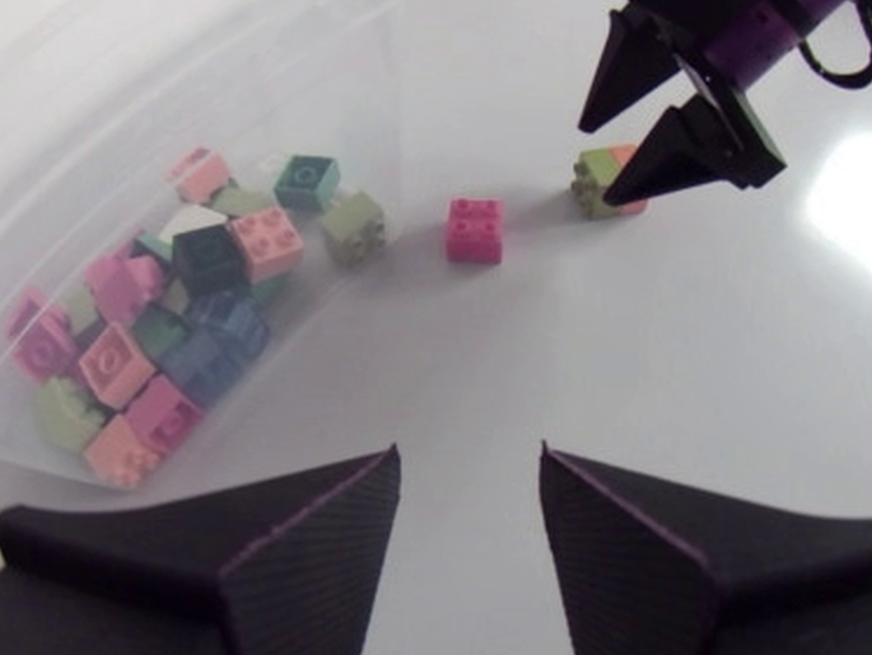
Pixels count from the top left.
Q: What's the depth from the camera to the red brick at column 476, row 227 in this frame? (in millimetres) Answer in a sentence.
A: From where the picture was taken, the red brick at column 476, row 227 is about 292 mm away.
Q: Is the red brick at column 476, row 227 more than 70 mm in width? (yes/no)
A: No.
